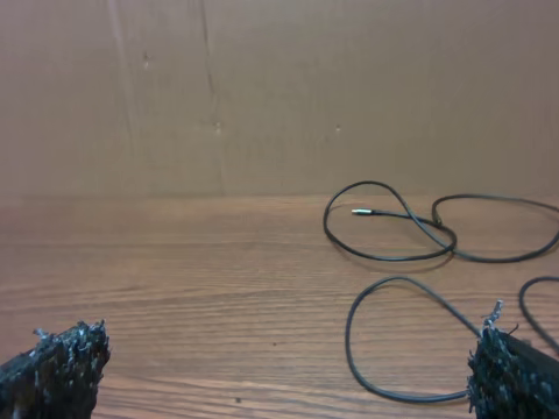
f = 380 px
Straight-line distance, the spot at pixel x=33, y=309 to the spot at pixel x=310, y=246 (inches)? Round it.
13
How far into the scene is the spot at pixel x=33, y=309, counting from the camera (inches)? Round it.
16
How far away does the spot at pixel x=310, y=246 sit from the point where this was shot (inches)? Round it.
19
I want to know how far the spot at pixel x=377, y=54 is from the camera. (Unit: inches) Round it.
21
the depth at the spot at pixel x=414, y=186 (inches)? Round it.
24
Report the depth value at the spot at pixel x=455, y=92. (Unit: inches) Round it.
21
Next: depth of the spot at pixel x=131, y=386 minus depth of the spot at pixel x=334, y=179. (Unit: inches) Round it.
-12
